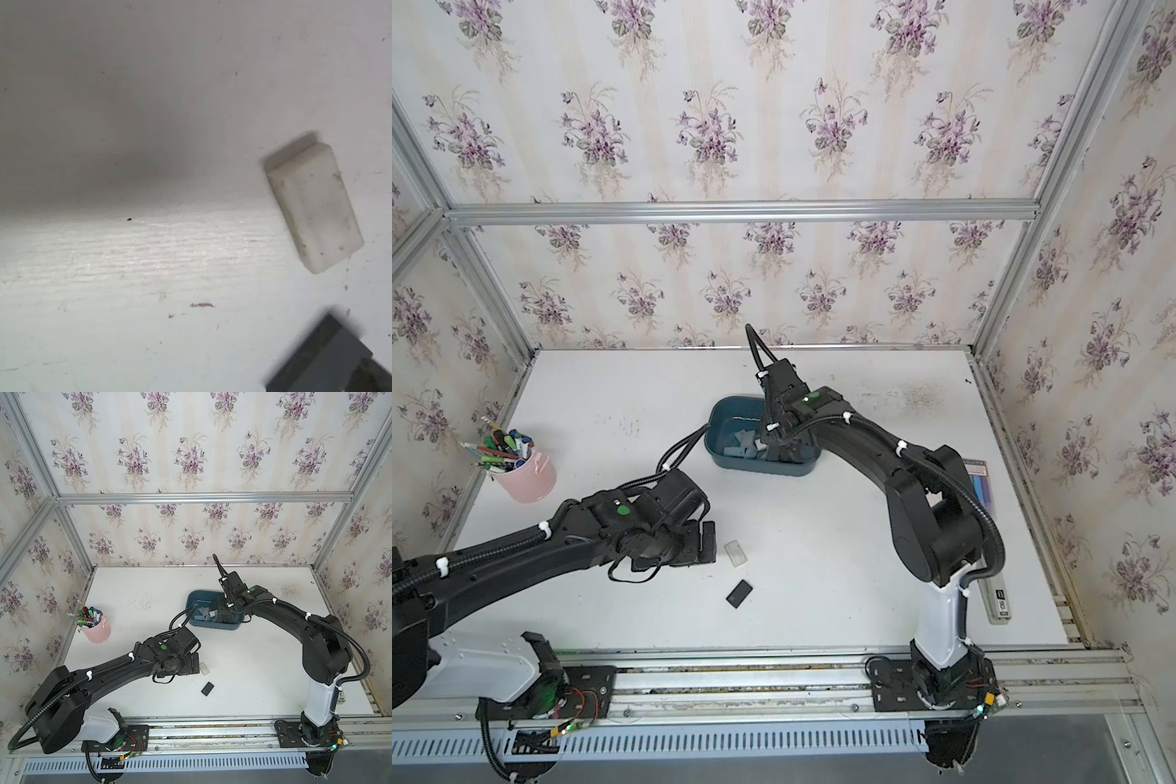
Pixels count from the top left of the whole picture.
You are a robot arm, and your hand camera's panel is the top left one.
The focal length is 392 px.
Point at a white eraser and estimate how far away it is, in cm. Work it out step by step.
Pixel: (315, 202)
Endpoints: (290, 142), (340, 261)
Size in pixels = sqrt((340 - 290)^2 + (261 - 142)^2) = 129 px
Actual size: about 4.9 cm
Depth = focal length * actual size / size in pixels = 392 * 4.9 / 129 = 14.9 cm
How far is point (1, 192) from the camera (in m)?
0.137
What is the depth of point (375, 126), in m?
0.158
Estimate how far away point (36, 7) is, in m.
0.127
